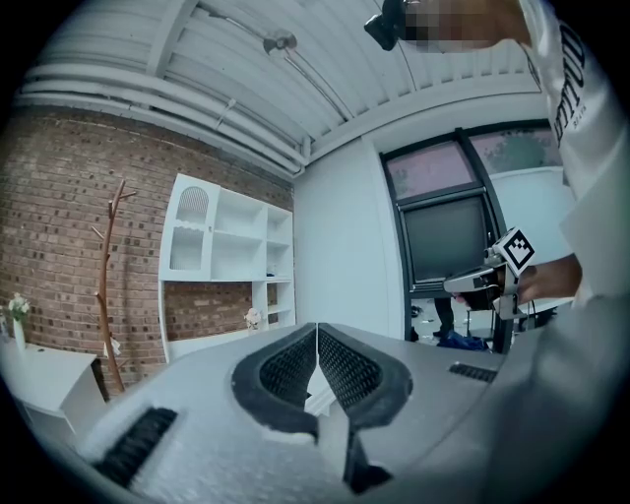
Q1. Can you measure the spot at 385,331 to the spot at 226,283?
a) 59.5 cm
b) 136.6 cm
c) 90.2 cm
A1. b

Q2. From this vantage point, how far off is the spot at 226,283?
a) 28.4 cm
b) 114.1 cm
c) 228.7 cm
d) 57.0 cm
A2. b

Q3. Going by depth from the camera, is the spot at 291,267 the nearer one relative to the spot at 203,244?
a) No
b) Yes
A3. a

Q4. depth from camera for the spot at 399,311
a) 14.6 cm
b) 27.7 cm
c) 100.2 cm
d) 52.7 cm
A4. c

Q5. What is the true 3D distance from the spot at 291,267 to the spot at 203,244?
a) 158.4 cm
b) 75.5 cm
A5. b

